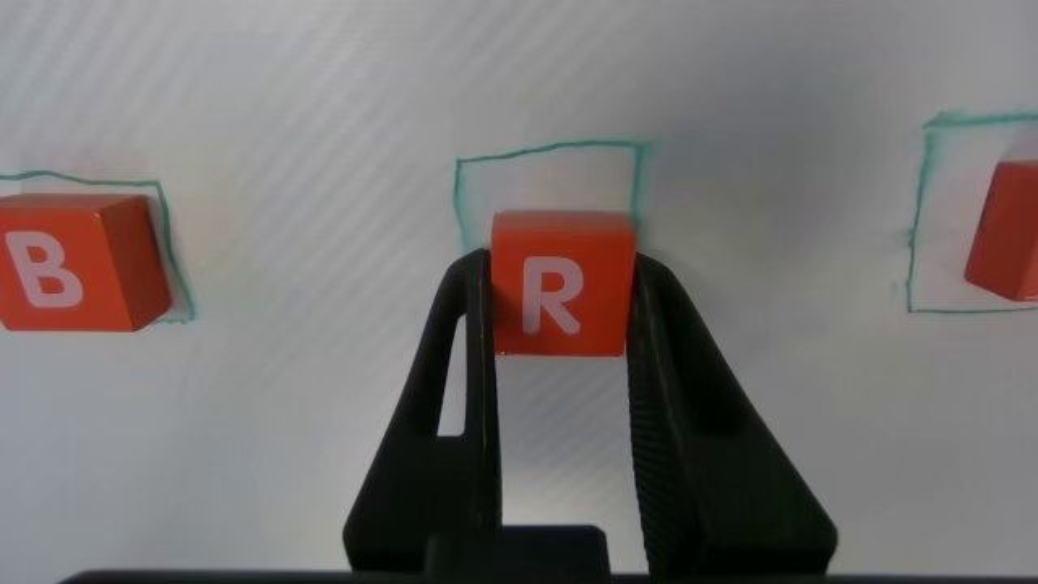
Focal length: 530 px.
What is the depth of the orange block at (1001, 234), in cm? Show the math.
True size ≈ 3.1 cm
Edge pixels: (1001, 161), (1001, 296)
Size in pixels = 296 - 161 = 135 px
Depth = focal length × true size / size in pixels = 530 × 3.1 / 135 = 12.2 cm
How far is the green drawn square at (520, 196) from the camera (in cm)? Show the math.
True size ≈ 4.3 cm
Edge pixels: (455, 207), (639, 177)
Size in pixels = √((639 - 455)² + (207 - 177)²) = 186 px
Depth = focal length × true size / size in pixels = 530 × 4.3 / 186 = 12.3 cm
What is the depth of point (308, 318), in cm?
13.3
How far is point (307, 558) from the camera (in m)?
0.163
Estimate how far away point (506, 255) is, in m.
0.107
